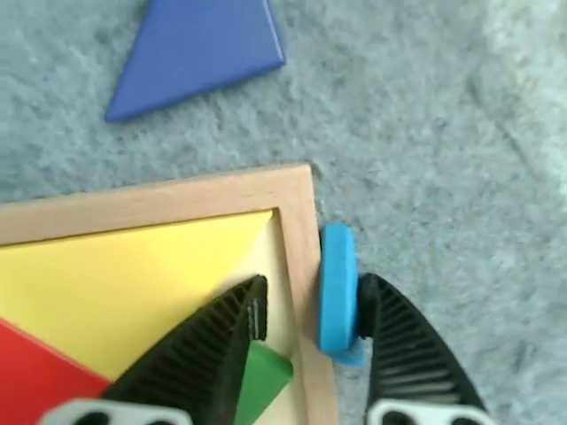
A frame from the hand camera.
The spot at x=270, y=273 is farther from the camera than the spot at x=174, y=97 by 20 millimetres.
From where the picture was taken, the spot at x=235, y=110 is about 108 millimetres away.
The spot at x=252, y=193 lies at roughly 106 millimetres from the camera.
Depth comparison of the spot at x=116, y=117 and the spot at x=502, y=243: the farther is the spot at x=502, y=243.
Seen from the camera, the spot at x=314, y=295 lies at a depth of 117 millimetres.
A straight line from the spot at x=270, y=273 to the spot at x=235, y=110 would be 48 millimetres long.
